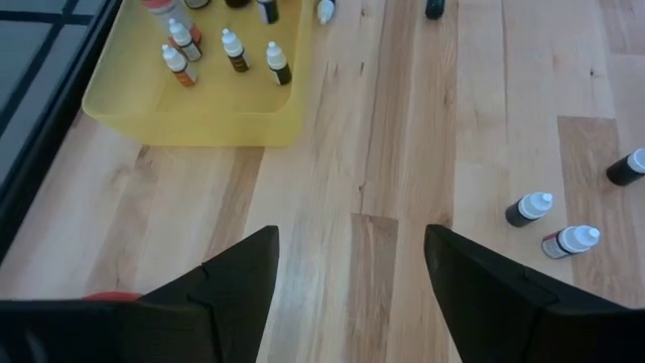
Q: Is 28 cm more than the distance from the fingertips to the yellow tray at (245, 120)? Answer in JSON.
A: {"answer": true}
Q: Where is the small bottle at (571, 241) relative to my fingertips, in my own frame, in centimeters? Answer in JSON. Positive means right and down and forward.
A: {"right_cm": 15.7, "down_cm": 5.5, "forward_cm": 9.7}
